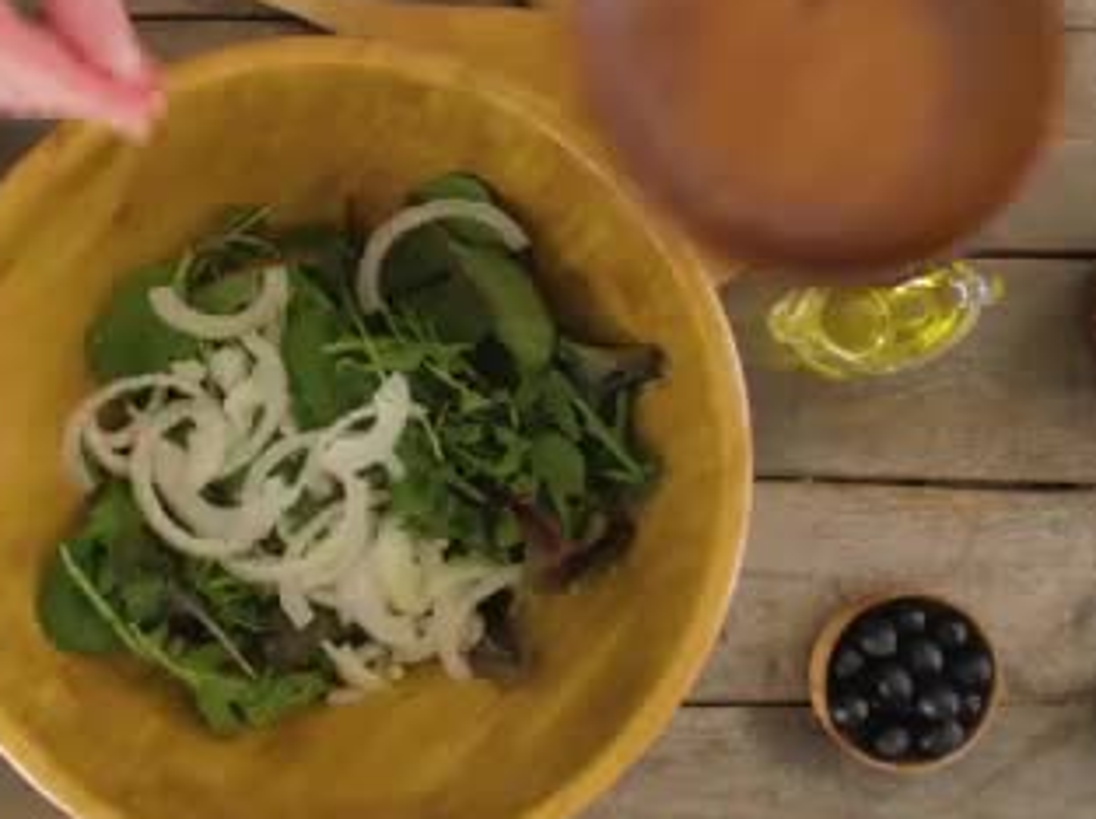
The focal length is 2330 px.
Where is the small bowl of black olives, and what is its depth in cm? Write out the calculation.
Location: (905, 680)
Opposite edges: (810, 670), (999, 694)
Apparent span = √((999 - 810)² + (694 - 670)²) = 191 px
Physical span ≈ 7.3 cm
Depth = focal length × physical span / apparent span = 2330 × 7.3 / 191 = 89.1 cm
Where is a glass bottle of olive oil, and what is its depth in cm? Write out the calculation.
Location: (880, 323)
Opposite edges: (775, 344), (999, 299)
Apparent span = √((999 - 775)² + (344 - 299)²) = 228 px
Physical span ≈ 8.7 cm
Depth = focal length × physical span / apparent span = 2330 × 8.7 / 228 = 88.9 cm
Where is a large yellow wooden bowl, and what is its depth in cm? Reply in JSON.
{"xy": [404, 740], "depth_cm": 84.5}
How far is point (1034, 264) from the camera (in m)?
0.942
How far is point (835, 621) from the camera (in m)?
0.909
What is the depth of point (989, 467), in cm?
93.6
